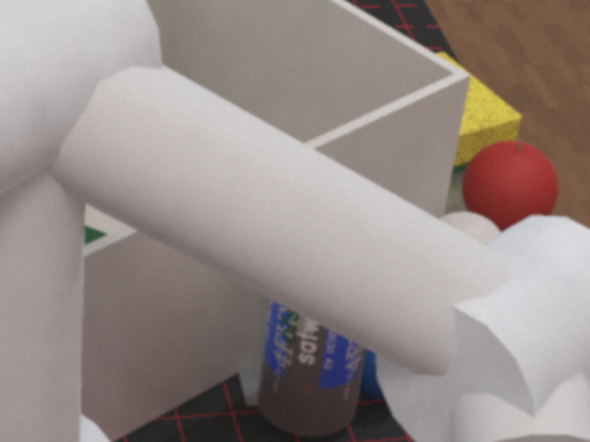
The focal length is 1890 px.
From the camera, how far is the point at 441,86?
1321 millimetres

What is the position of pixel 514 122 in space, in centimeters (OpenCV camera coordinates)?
(18.0, -8.1, 154.6)

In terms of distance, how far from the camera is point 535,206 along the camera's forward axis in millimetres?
1439

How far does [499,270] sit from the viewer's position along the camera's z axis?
0.95 metres

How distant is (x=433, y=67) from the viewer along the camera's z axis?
1.35 meters

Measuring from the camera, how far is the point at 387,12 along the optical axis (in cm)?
174.5

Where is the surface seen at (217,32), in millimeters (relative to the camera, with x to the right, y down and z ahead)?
(-62, -151, 1513)

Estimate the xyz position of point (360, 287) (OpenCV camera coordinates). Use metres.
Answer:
(0.032, 0.032, 0.914)

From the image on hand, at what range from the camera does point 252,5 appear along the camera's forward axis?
1470mm

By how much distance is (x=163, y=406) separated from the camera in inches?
49.77

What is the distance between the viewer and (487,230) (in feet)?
4.49

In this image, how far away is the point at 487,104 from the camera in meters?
1.55
